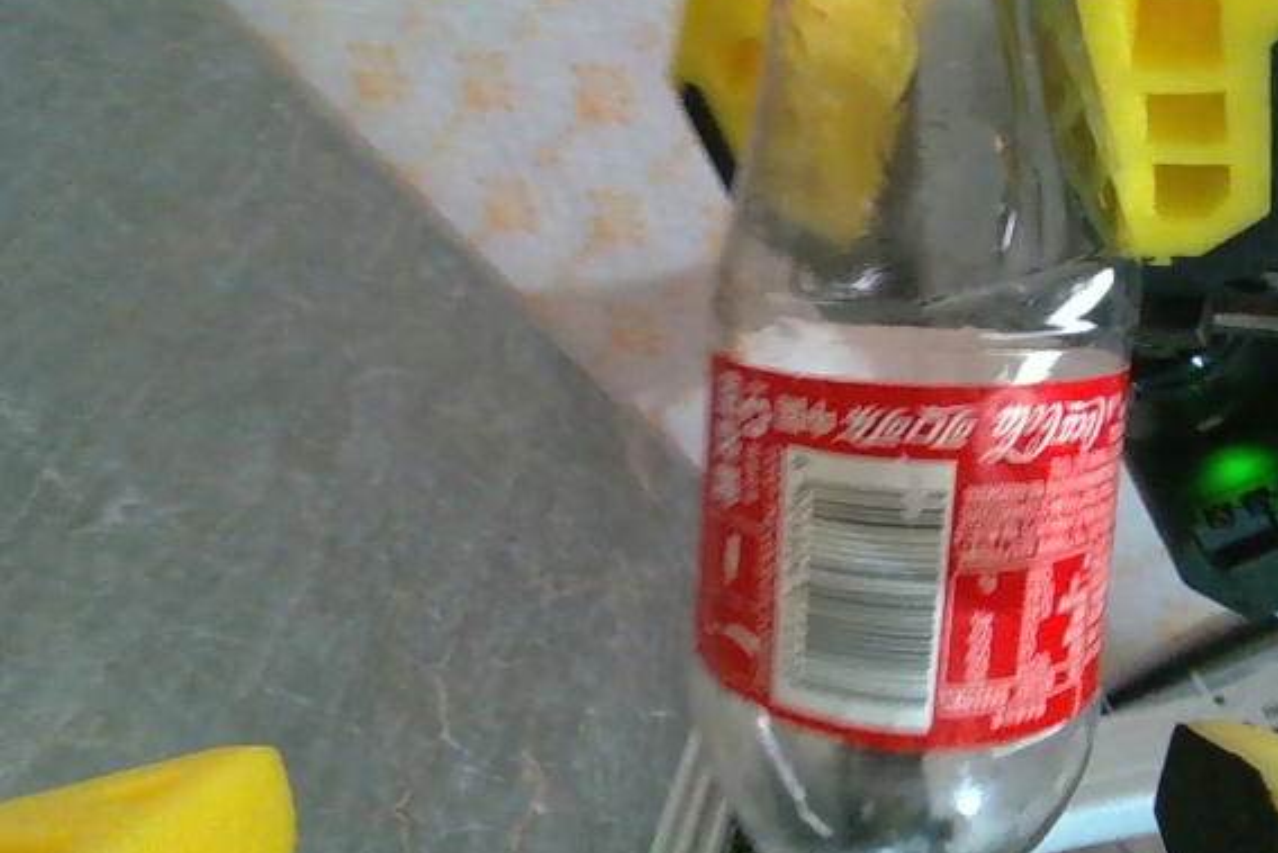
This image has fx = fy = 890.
Quick check: width of the orange-red label at pixel (x=907, y=539)? Answer: 5 cm
